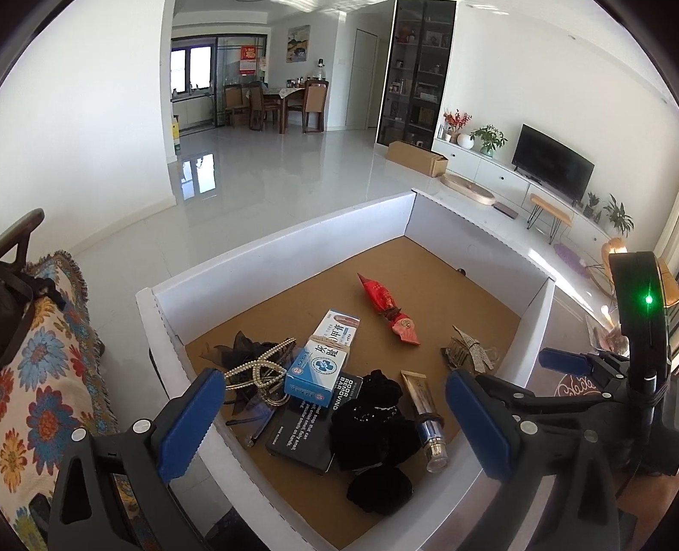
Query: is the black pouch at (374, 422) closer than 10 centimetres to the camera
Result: no
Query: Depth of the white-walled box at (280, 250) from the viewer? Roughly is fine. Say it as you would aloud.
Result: thirty-one centimetres
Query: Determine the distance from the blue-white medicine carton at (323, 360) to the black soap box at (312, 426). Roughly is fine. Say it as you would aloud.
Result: six centimetres
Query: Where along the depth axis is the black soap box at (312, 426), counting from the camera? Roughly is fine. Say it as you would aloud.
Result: twenty centimetres
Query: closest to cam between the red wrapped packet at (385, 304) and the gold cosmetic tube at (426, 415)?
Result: the gold cosmetic tube
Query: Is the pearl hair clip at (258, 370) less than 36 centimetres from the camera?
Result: yes
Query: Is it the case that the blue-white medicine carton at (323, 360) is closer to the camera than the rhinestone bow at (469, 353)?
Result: yes
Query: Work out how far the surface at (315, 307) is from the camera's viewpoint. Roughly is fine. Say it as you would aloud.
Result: thirty-five centimetres
